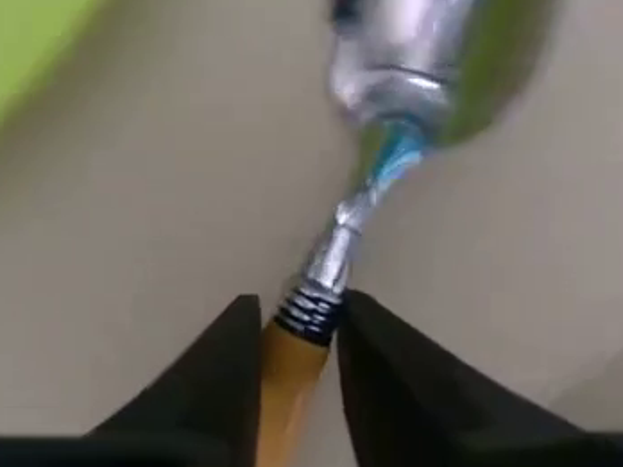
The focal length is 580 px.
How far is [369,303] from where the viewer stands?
100 mm

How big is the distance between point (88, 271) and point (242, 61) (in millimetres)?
56

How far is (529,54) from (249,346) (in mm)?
75

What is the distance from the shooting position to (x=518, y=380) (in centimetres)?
12.9

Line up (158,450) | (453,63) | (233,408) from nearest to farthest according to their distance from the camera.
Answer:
(158,450), (233,408), (453,63)

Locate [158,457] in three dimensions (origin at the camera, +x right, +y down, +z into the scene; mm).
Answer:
(-9, 13, 33)

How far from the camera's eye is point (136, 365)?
12.4 cm

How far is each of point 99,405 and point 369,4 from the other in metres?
0.10

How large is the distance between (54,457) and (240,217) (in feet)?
0.30

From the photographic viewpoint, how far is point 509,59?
4.32 inches

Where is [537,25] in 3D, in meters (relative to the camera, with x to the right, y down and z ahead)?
(0.041, -0.038, 0.110)

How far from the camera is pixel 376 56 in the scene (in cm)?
10.6

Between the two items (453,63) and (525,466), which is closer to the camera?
(525,466)

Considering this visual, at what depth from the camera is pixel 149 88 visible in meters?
0.12

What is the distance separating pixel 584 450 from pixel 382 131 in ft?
0.25

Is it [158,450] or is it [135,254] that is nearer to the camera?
[158,450]

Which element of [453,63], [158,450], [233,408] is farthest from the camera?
[453,63]

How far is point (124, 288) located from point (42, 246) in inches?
0.79

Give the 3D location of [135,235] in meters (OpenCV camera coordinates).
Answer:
(-0.038, 0.000, 0.121)

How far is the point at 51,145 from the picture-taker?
11.6 centimetres

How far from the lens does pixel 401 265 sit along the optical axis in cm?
12.2

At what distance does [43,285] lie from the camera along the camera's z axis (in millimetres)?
120

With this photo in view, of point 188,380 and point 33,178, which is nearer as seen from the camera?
point 188,380
